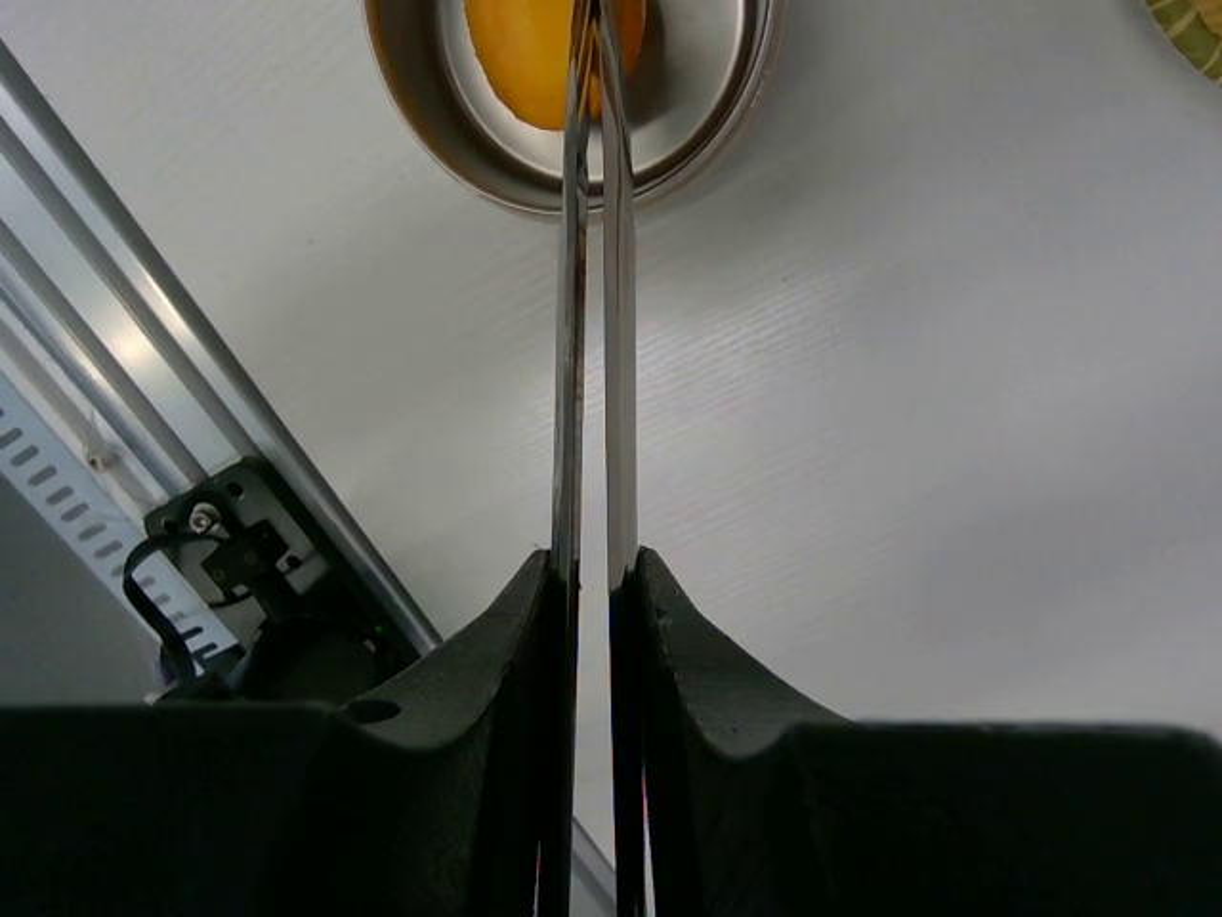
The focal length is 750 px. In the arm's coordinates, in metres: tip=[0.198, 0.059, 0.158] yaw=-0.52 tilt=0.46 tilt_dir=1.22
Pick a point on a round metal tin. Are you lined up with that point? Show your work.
Round metal tin: pixel (711, 48)
Where the gripper would land: (631, 360)
Offset right in the picture ~ 0.023 m
Offset up in the picture ~ 0.104 m
Picture right, in the arm's axes = (cos(yaw), sin(yaw)) = (cos(-0.52), sin(-0.52)) = (0.868, -0.497)
Picture up, in the arm's axes = (-sin(yaw), cos(yaw)) = (0.497, 0.868)
Move = offset right * picture right + offset up * picture up = 0.023 * (0.868, -0.497) + 0.104 * (0.497, 0.868) = (0.072, 0.079) m
Target = tip + move = (0.198, 0.059) + (0.072, 0.079) = (0.270, 0.138) m
Length of the move = sqrt(0.072**2 + 0.079**2) = 0.107 m
Lined up (within 0.02 m)? 0.107 >= 0.02, so no
